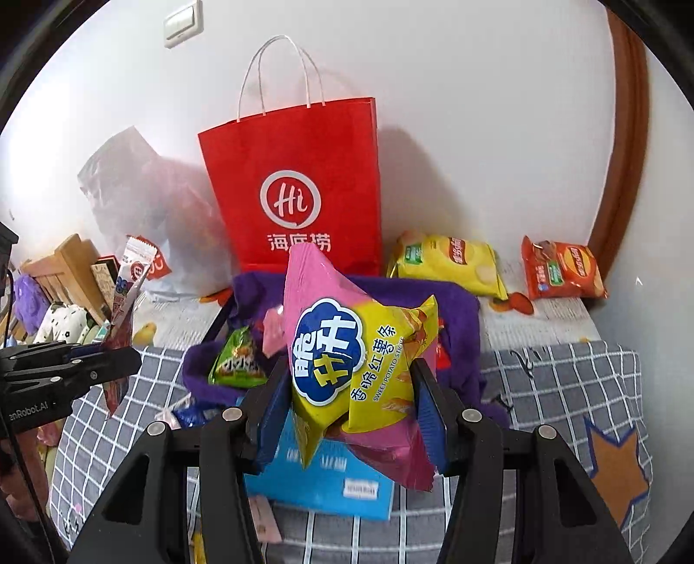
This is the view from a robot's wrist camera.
**Question:** Less than 80 centimeters between the lens and the red paper bag at column 299, row 195? Yes or no?
**Answer:** yes

**Question:** Distance of the purple box at column 456, row 313 from the lens (centimetres)? A rough figure will do.
**Answer:** approx. 33 centimeters

**Question:** Tell me if pixel column 392, row 422 is farther away than the green pack at column 237, row 362. Yes or no?
**Answer:** no

**Question:** Pixel column 396, row 138 further away than pixel column 315, row 361? Yes or no?
**Answer:** yes

